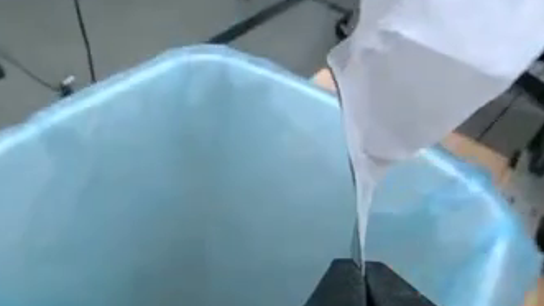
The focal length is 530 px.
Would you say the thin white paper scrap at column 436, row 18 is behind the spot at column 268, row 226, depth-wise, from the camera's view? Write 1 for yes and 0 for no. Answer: 0
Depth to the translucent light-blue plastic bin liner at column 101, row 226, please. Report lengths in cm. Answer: 25.6 cm.
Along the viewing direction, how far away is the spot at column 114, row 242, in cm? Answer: 27.0 cm.
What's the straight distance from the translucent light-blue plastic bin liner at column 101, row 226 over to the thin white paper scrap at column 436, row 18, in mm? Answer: 193 mm.
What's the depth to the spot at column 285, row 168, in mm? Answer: 271 mm.
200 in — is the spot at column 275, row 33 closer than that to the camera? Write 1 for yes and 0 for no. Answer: 1
